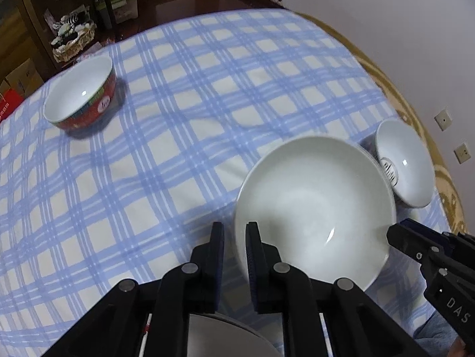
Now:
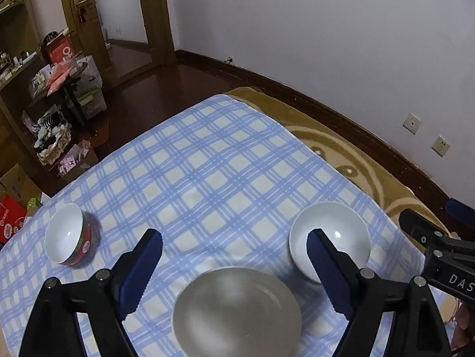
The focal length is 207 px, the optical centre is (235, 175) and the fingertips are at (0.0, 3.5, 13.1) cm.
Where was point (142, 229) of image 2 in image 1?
[188, 95]
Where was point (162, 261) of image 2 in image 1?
[213, 131]
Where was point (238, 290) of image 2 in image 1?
[312, 188]
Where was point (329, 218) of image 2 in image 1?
[400, 143]
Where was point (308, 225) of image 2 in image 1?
[383, 139]
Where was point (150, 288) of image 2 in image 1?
[185, 168]
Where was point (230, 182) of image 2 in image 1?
[303, 75]
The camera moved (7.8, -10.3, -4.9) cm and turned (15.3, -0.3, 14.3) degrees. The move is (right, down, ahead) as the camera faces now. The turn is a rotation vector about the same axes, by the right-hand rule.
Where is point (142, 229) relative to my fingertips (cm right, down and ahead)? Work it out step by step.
Same point in image 1: (188, 95)
Lens distortion: too large to triangulate
Depth ≈ 30.1 cm
Right of the camera ≈ -14.9 cm
Down from the camera ≈ 8.7 cm
From the fingertips = (right, down, depth) - fingertips = (-14.9, 8.7, 30.1) - (0.0, 3.5, 13.1) = (-14.9, 5.2, 17.0) cm
Between the fingers? no
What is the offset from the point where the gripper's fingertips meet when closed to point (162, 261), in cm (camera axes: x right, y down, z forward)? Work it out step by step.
Same point in image 1: (213, 131)
Lens distortion: too large to triangulate
Depth ≈ 26.2 cm
Right of the camera ≈ -10.3 cm
Down from the camera ≈ 12.1 cm
From the fingertips = (right, down, depth) - fingertips = (-10.3, 12.1, 26.2) - (0.0, 3.5, 13.1) = (-10.3, 8.6, 13.1) cm
Between the fingers? no
